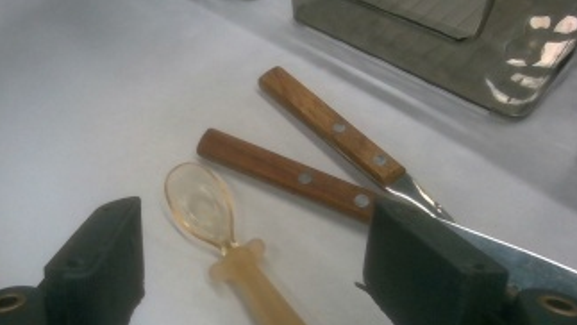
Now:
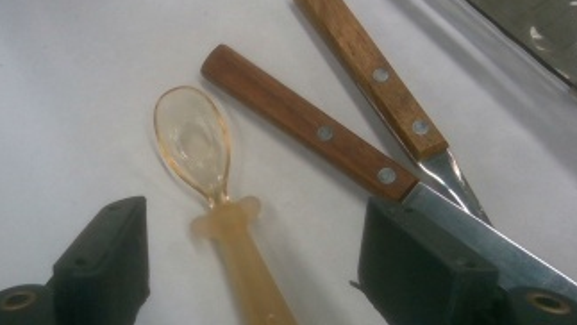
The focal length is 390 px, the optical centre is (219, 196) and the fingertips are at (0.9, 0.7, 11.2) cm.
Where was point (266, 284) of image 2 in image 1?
[281, 305]
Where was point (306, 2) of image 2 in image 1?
[270, 87]
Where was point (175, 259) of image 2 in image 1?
[201, 306]
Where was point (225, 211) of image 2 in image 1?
[236, 253]
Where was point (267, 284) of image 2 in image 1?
[282, 306]
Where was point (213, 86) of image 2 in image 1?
[208, 161]
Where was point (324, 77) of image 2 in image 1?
[296, 139]
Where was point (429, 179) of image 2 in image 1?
[397, 198]
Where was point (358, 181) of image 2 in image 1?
[340, 211]
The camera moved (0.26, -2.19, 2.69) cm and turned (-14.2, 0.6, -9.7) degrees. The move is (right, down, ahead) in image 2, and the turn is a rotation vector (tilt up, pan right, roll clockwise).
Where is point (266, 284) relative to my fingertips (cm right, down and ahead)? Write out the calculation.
Same point in image 1: (281, 305)
Lens distortion: small
With the camera's turn undone = (281, 305) rotated by (14.2, -0.6, 9.7) degrees = (264, 214)
Shift in y = 214 - 284 = -70 px
Pixels from centre = 214 - 196 = 18 px
Depth = (focal length × move down - pixels from centre × move ahead) / shift = (390 × (-2.19) - 18 × 2.69) / (-70) = (-854.1 - 48.42) / (-70) = -902.52 / (-70) = 12.9 cm
Right of the camera = (x - centre x) × depth / focal length = (266 - 219) × 12.9 / 390 = 1.6 cm
Down from the camera = (y - centre y) × depth / focal length = (284 - 196) × 12.9 / 390 = 2.9 cm
From the fingertips = (right, down, depth) - fingertips = (1.6, 2.9, 12.9) - (0.9, 0.7, 11.2) = (0.7, 2.2, 1.7) cm
Between the fingers? no
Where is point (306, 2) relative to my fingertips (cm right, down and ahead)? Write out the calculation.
Same point in image 1: (270, 87)
Lens distortion: small
With the camera's turn undone = (270, 87) rotated by (14.2, -0.6, 9.7) degrees = (299, -15)
Shift in y = -15 - 2 = -17 px
Pixels from centre = -15 - 196 = -211 px
Depth = (focal length × move down - pixels from centre × move ahead) / shift = (390 × (-2.19) - (-211) × 2.69) / (-17) = (-854.1 - (-567.59)) / (-17) = -286.51 / (-17) = 16.9 cm
Right of the camera = (x - centre x) × depth / focal length = (306 - 219) × 16.9 / 390 = 3.8 cm
Down from the camera = (y - centre y) × depth / focal length = (2 - 196) × 16.9 / 390 = -8.4 cm
From the fingertips = (right, down, depth) - fingertips = (3.8, -8.4, 16.9) - (0.9, 0.7, 11.2) = (2.9, -9.1, 5.7) cm
Between the fingers? no
